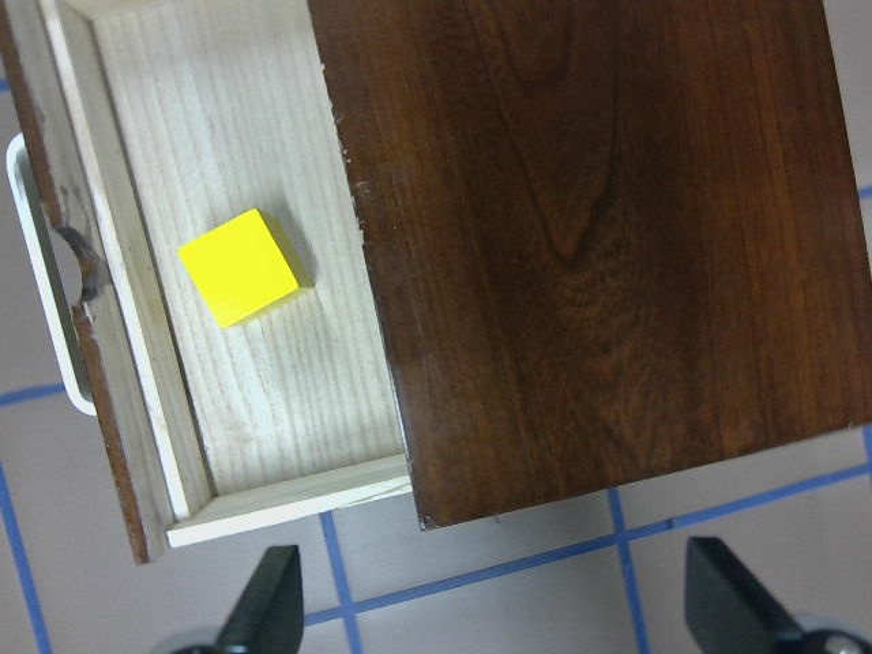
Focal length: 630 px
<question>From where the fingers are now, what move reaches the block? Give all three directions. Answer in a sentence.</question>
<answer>To touch the block, the robot must shift its gripper 12.0 cm to the left, 7.1 cm up and 18.8 cm forward.</answer>
